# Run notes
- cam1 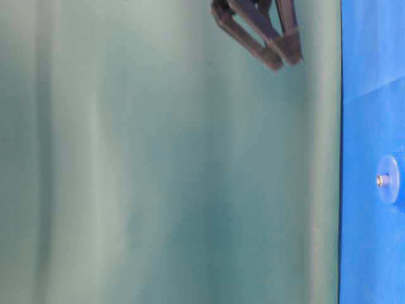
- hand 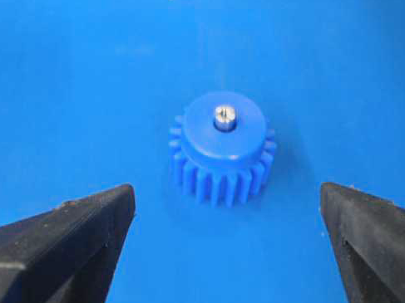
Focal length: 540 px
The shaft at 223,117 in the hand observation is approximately 0.5 inches in width.
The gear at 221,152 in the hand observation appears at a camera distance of 11.8 inches.
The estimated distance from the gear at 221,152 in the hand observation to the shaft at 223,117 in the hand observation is 0.9 inches.
